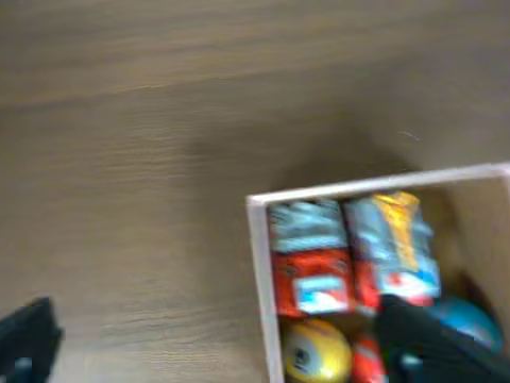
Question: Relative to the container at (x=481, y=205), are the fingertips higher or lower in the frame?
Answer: lower

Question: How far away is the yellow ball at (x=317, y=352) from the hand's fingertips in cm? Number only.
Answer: 23.1

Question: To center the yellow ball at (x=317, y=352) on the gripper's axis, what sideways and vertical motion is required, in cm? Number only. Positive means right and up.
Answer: (8.1, -17.4)

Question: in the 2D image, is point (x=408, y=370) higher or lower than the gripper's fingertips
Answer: lower

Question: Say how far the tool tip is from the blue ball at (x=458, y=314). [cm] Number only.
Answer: 28.3

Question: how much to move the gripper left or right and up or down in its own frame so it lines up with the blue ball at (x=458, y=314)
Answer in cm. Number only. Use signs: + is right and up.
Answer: (19.9, -14.4)

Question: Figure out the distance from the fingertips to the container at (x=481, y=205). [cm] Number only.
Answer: 29.0

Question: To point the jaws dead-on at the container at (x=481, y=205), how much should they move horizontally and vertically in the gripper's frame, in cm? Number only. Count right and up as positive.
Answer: (21.8, -6.3)

